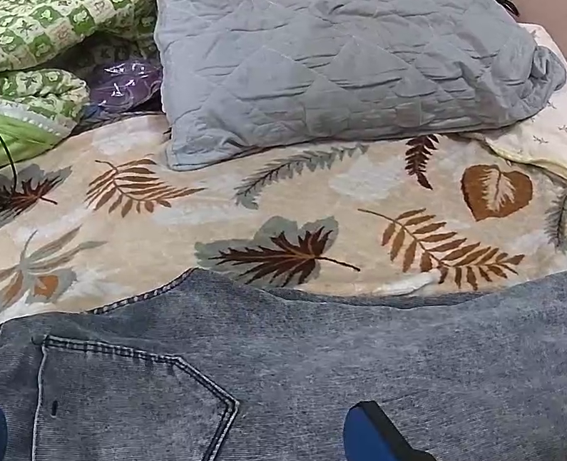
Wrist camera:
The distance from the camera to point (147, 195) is 53.2 centimetres.
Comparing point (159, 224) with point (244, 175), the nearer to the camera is point (159, 224).
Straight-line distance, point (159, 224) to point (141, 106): 35.4 centimetres.
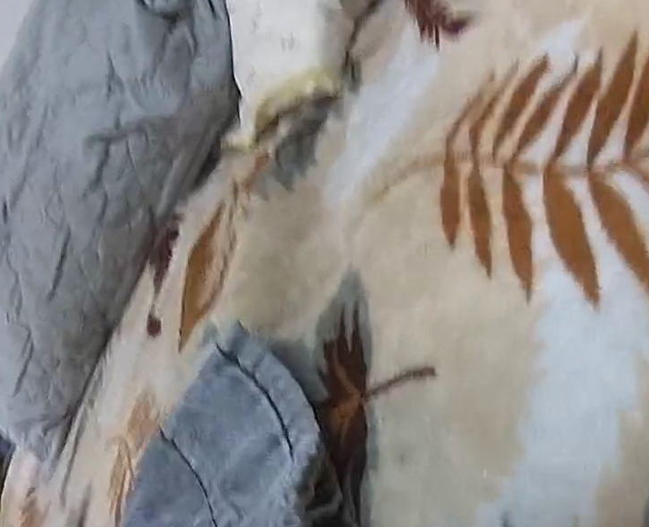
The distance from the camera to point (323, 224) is 31.5 centimetres.
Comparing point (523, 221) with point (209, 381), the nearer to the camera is point (523, 221).
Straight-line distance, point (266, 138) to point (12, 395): 44.2 centimetres.
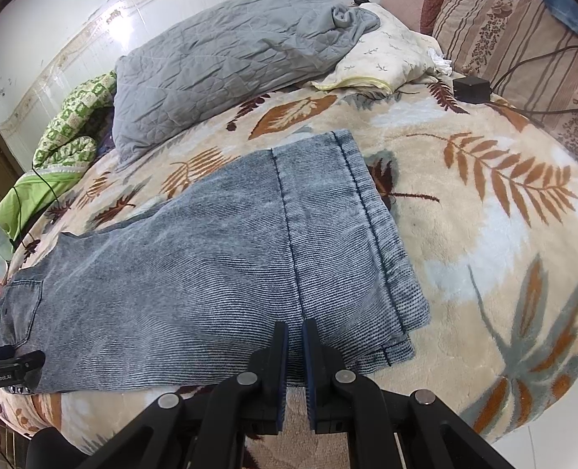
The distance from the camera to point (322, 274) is 13.7 centimetres.
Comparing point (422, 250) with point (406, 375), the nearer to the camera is point (406, 375).
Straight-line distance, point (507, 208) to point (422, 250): 9.3 centimetres.
